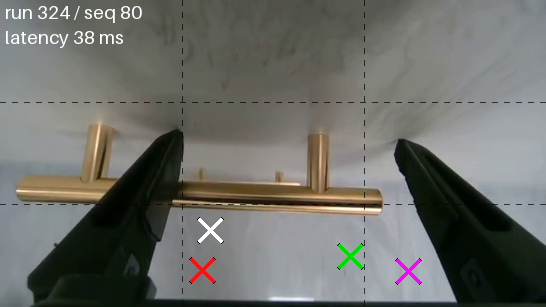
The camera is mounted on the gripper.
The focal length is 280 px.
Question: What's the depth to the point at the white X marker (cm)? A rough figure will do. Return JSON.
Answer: {"estimate_cm": 51}

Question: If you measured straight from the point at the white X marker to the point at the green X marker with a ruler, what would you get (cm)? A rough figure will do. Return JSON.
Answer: {"estimate_cm": 26}

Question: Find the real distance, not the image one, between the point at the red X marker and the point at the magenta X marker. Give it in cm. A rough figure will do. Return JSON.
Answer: {"estimate_cm": 38}

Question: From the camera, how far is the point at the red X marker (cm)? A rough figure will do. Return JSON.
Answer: {"estimate_cm": 50}

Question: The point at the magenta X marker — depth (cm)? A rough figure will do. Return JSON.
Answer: {"estimate_cm": 52}

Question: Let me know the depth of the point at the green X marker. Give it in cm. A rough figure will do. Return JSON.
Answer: {"estimate_cm": 51}

